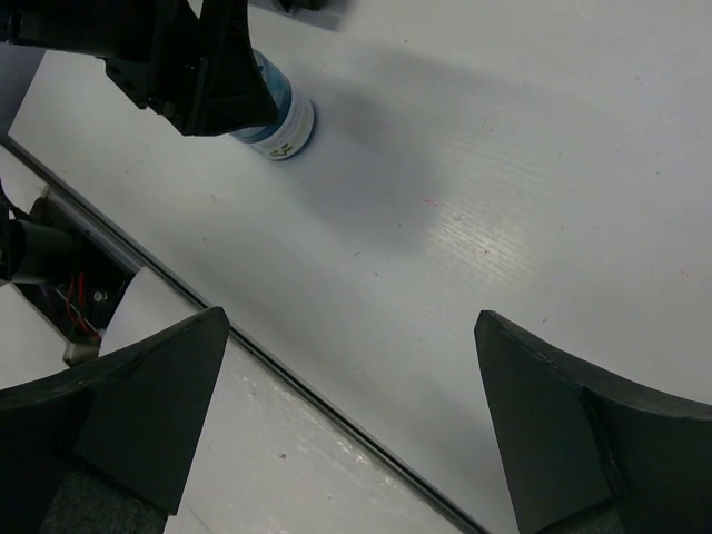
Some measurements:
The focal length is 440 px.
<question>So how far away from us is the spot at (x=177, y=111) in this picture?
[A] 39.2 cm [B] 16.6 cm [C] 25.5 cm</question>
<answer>C</answer>
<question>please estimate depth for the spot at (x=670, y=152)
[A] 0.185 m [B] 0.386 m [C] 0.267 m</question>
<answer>C</answer>
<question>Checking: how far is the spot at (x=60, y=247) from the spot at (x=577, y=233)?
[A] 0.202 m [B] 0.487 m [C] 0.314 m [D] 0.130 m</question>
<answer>B</answer>
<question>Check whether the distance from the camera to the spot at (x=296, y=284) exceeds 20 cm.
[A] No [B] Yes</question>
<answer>B</answer>
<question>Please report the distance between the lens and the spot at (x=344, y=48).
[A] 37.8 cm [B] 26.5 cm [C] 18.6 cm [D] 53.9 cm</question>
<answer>A</answer>
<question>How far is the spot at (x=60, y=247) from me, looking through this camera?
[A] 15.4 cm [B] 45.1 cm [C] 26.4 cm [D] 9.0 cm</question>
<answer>B</answer>
